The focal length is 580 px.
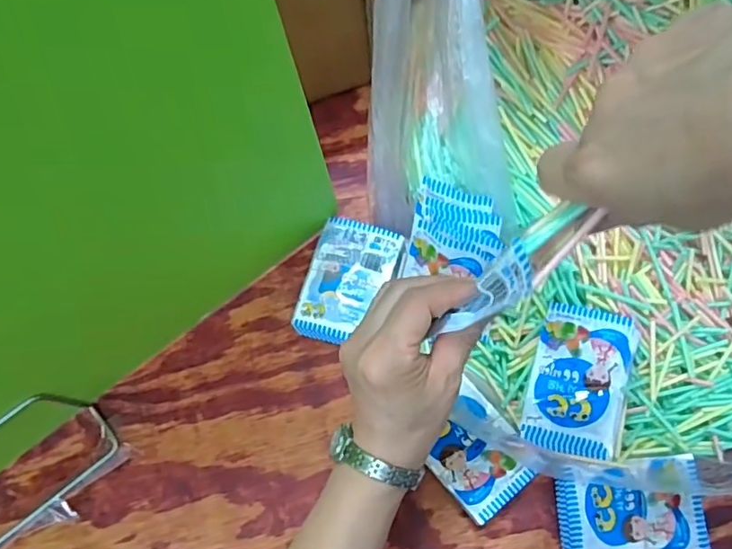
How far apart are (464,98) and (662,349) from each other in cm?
24.7

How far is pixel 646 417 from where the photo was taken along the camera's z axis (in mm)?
431

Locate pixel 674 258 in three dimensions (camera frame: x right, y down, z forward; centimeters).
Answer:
(24.7, -1.2, 44.5)

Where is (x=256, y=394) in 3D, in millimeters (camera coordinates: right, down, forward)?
(-93, 106, 503)

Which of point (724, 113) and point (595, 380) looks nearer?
point (724, 113)

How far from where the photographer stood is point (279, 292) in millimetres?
538

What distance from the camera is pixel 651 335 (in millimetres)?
436

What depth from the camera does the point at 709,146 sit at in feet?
0.572

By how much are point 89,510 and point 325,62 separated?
44.0cm

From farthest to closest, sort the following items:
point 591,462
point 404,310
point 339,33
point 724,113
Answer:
1. point 339,33
2. point 591,462
3. point 404,310
4. point 724,113

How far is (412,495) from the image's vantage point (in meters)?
0.460

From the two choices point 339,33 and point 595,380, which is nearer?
point 595,380

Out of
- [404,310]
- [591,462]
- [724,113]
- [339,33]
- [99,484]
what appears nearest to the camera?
[724,113]

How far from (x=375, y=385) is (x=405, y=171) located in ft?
0.814

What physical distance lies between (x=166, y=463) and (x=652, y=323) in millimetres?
416

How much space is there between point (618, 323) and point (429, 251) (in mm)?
158

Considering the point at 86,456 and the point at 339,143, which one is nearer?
the point at 86,456

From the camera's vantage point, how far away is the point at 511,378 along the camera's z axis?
18.29 inches

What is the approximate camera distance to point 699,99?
0.177 metres

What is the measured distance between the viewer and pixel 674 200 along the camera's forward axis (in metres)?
0.189

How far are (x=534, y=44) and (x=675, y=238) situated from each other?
198 millimetres

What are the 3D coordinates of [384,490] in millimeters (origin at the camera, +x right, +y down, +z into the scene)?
(11, 126, 325)

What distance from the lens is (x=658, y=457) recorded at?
41.7 cm
